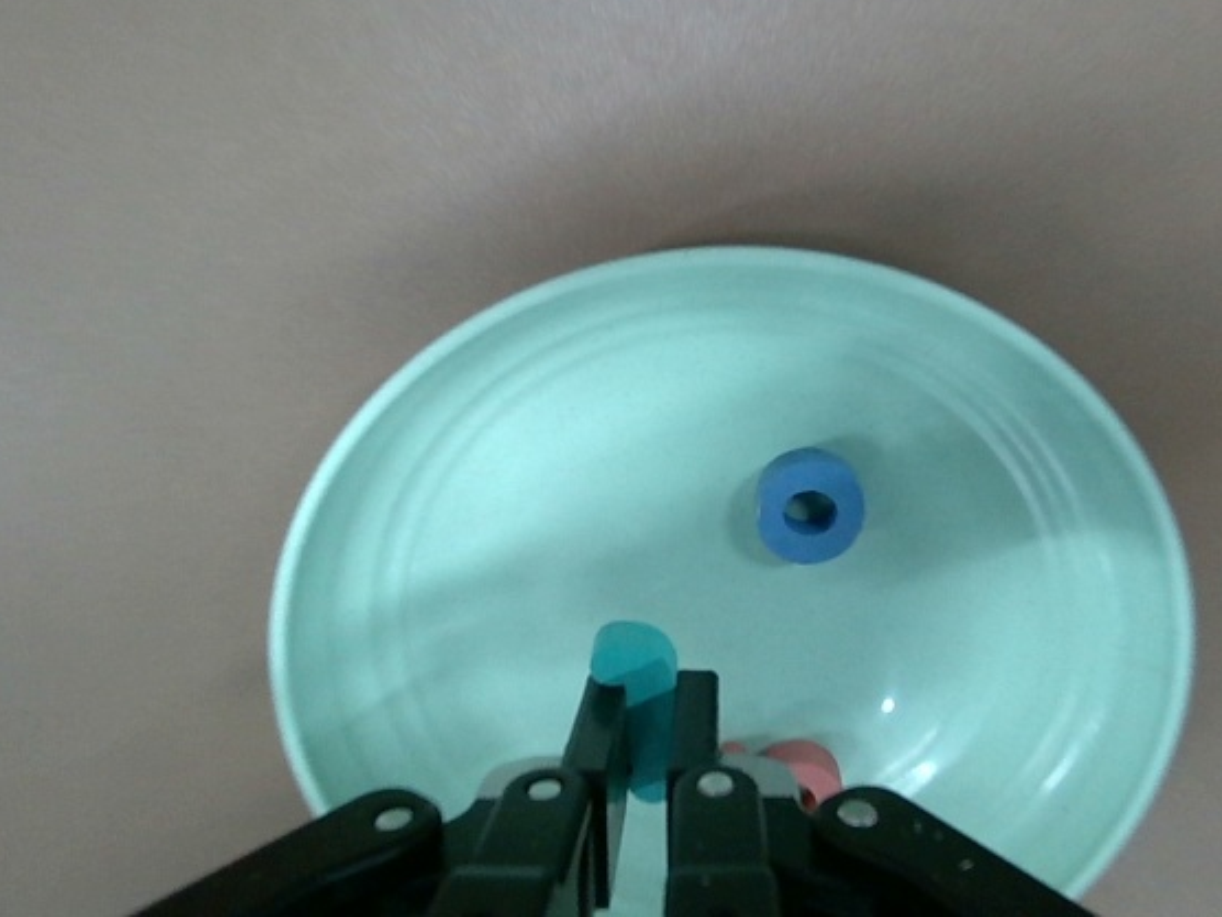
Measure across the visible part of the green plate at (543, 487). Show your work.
Actual span ≈ 18.1 cm
Edge pixels: (302, 502), (1189, 600)
Span in pixels = √((1189 - 302)² + (600 - 502)²) = 892 px
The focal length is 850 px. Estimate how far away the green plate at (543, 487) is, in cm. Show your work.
Distance from the camera = focal length · actual span / span in pixels = 850 · 18.1 / 892 = 17.2 cm
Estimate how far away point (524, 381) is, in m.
0.17
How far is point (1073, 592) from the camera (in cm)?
18.7
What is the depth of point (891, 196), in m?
0.17
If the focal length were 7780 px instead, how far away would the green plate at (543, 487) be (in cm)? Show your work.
Distance from the camera = focal length · actual span / span in pixels = 7780 · 18.1 / 892 = 157.9 cm
